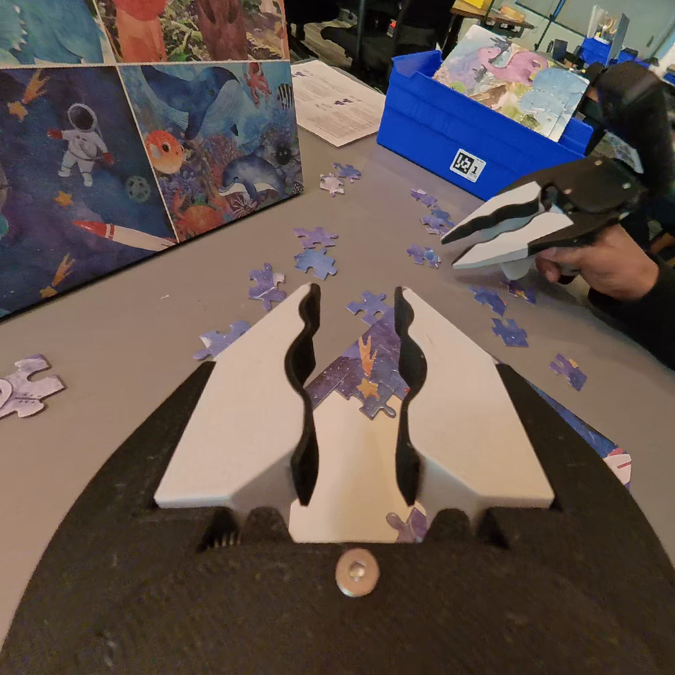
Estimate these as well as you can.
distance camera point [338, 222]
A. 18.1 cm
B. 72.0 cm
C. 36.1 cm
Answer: C
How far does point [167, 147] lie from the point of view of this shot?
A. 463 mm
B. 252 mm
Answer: B
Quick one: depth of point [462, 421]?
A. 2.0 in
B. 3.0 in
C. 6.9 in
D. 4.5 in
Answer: B
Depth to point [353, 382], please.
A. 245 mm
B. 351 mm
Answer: A
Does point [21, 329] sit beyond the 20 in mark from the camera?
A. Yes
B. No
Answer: B
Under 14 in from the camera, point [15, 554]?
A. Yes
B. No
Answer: A
